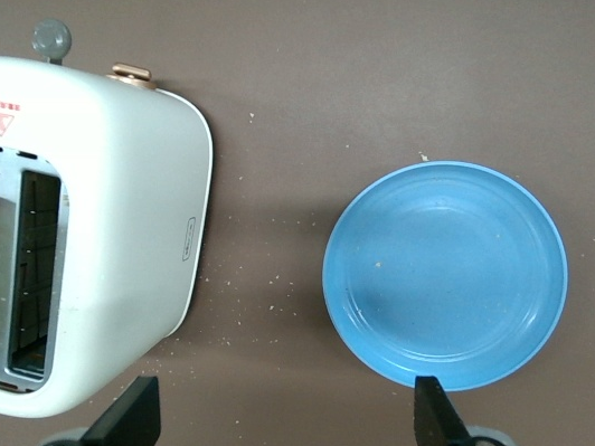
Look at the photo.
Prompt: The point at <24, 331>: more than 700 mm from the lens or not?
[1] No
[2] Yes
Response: [1]

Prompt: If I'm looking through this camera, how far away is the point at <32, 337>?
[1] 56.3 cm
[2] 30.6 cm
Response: [2]

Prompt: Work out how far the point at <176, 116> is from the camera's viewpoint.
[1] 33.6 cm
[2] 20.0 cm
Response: [1]

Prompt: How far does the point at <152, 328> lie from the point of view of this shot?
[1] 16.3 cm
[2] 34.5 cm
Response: [2]

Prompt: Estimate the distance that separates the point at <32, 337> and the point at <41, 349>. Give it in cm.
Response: 1.1 cm

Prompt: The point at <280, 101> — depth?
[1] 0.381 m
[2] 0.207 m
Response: [1]

